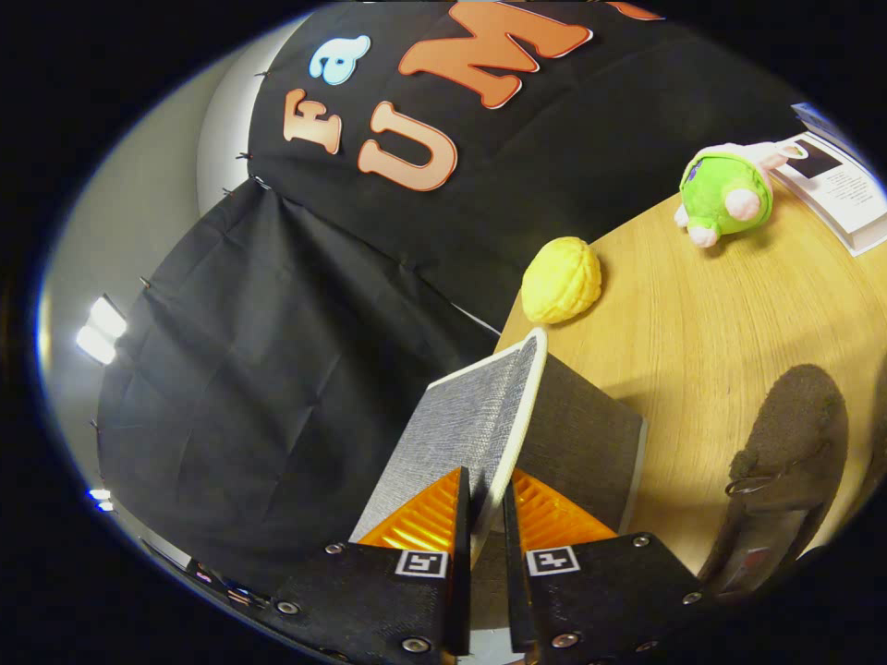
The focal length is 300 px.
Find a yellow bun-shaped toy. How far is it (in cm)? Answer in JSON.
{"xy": [563, 275], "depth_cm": 43.9}
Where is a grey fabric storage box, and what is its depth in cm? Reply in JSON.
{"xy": [514, 414], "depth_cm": 14.8}
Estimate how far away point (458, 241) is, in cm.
88.7
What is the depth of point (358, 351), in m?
0.895
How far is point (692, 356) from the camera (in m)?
0.253
